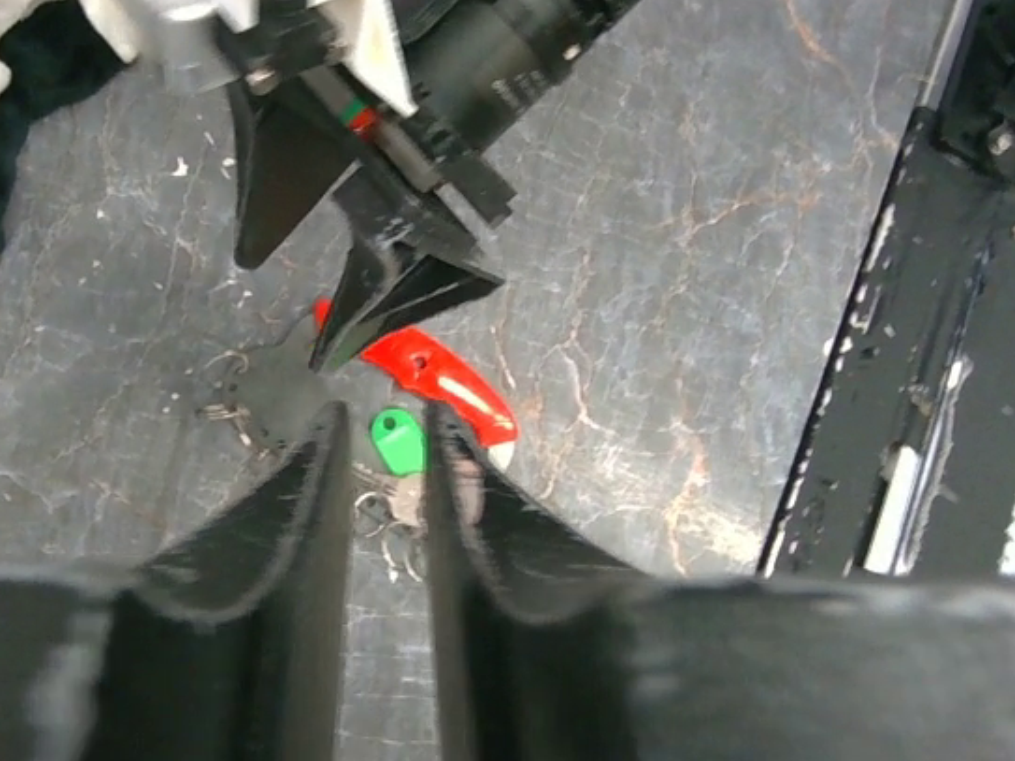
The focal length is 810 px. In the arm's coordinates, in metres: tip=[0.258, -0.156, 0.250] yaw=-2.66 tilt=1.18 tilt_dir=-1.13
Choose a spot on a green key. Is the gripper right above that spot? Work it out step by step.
Green key: pixel (399, 440)
Going straight down, the gripper lands at: (346, 508)
Error right in the picture ≈ 0.025 m
Error up in the picture ≈ 0.031 m
Picture right, in the arm's axes = (cos(yaw), sin(yaw)) = (cos(-2.66), sin(-2.66)) = (-0.886, -0.463)
Picture up, in the arm's axes = (-sin(yaw), cos(yaw)) = (0.463, -0.886)
Move = error right × picture right + error up × picture up = 0.025 × (-0.886, -0.463) + 0.031 × (0.463, -0.886) = (-0.008, -0.039) m
Goal = tip + move = (0.258, -0.156) + (-0.008, -0.039) = (0.250, -0.195) m
Distance to move = √((-0.008)² + (-0.039)²) = 0.040 m
Lined up (within 0.02 m)? 0.040 ≥ 0.02, so no
